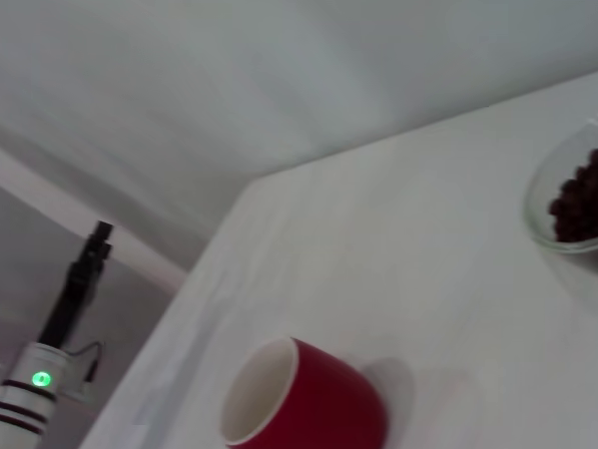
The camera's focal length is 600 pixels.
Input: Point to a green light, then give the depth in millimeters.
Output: column 41, row 379, 616 mm
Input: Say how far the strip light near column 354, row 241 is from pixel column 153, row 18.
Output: I can't spot any strip light.
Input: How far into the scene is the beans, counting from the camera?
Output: About 313 mm.
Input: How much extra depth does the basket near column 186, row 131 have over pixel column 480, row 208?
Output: No basket in view, so I can't say.
